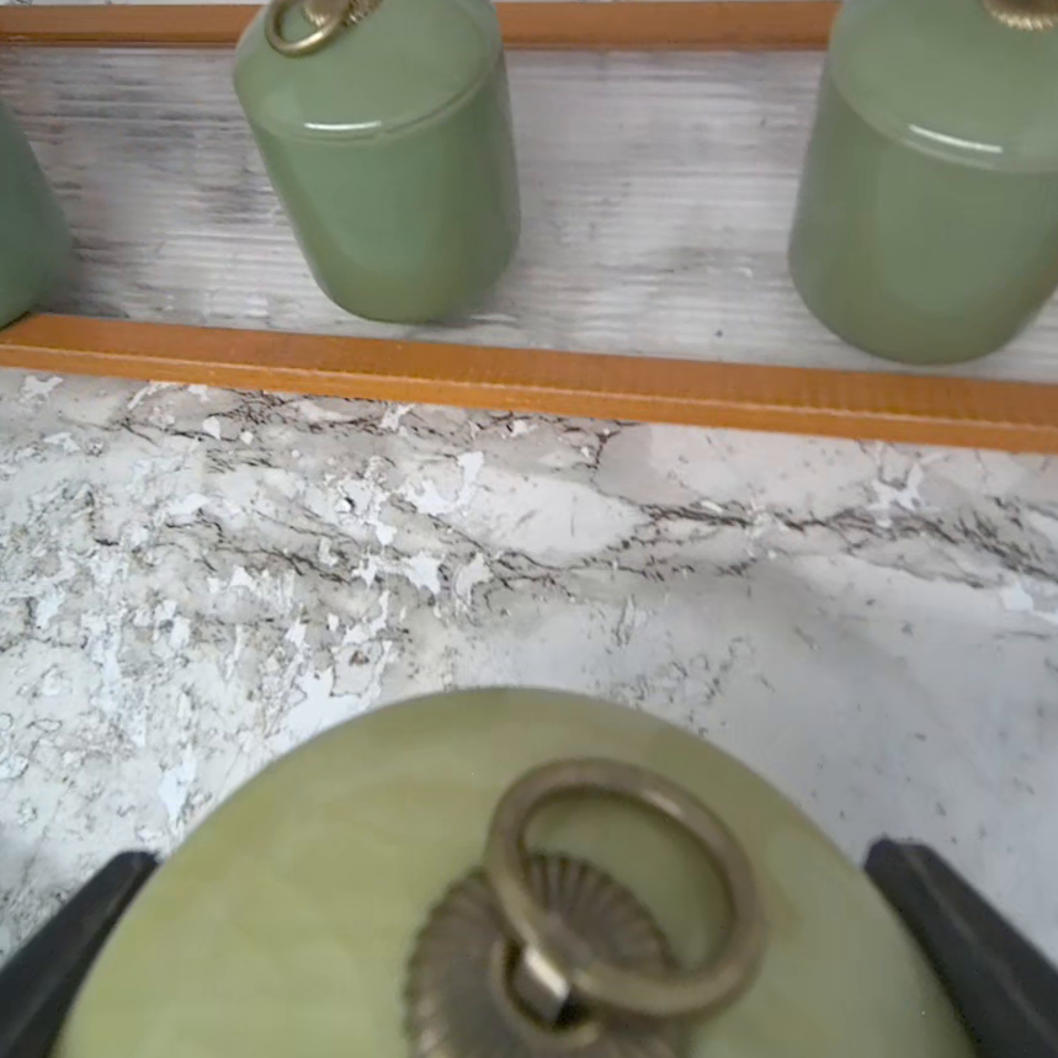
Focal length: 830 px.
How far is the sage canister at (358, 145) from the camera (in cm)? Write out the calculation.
Physical span ≈ 6.8 cm
Opposite edges: (264, 163), (510, 118)
Apparent span = √((510 − 264)² + (163 − 118)²) = 250 px
Distance from the camera = focal length × physical span ÷ apparent span = 830 × 6.8 ÷ 250 = 22.6 cm
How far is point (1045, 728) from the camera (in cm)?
20.4
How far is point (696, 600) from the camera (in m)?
0.231
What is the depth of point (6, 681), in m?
0.241
